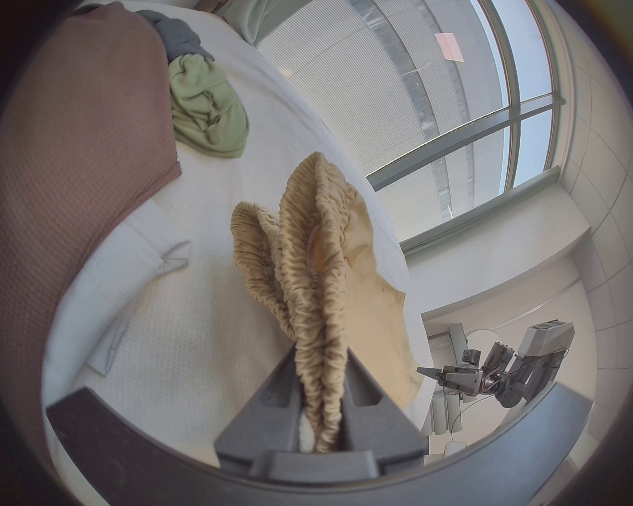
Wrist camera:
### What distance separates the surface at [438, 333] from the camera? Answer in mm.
Around 1867 mm.

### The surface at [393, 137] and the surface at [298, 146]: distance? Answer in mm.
Around 1217 mm.

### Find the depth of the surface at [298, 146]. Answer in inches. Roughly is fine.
Around 12 in.

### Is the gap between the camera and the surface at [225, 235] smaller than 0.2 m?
Yes.

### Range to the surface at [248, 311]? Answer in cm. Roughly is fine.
Around 11 cm.

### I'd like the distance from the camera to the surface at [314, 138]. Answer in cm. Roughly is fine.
Around 44 cm.

